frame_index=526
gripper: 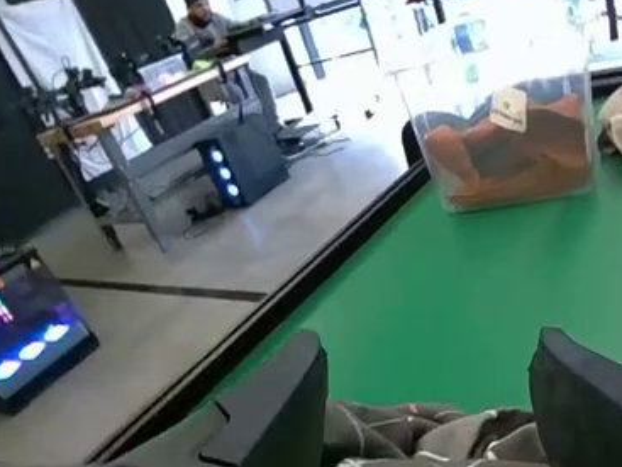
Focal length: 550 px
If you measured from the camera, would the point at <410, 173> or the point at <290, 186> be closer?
the point at <410, 173>
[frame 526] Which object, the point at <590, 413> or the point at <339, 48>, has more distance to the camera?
the point at <339, 48>
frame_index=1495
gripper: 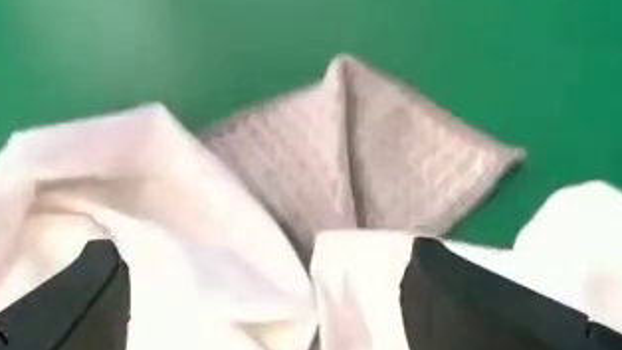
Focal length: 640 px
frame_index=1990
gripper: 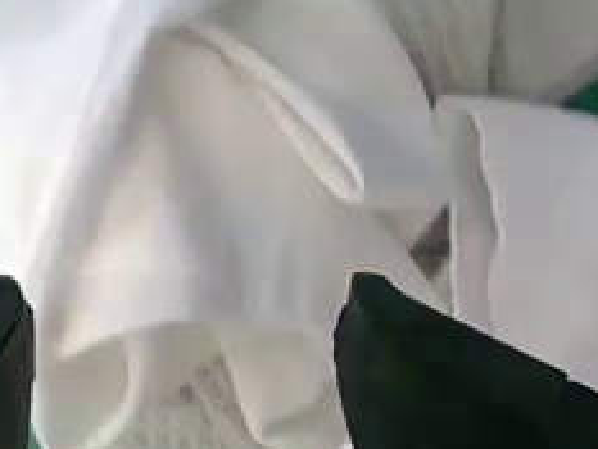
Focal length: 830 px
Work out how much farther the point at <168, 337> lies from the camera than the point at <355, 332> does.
~0.1 metres
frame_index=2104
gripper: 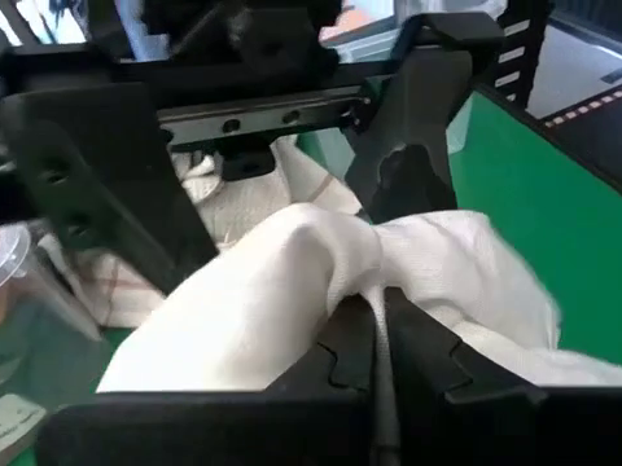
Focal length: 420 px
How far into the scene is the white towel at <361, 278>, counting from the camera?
~0.1 metres
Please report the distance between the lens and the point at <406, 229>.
~0.1 metres
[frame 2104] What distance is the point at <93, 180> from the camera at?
~0.1 metres
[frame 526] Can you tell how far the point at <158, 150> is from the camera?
~3.3 metres
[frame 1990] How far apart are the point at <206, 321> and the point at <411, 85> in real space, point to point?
~0.1 metres
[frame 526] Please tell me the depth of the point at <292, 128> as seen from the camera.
~4.4 metres
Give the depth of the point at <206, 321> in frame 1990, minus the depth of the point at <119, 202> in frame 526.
-3.4 metres
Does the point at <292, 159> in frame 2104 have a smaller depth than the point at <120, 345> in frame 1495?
no
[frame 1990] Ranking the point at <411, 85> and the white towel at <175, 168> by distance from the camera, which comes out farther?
the point at <411, 85>
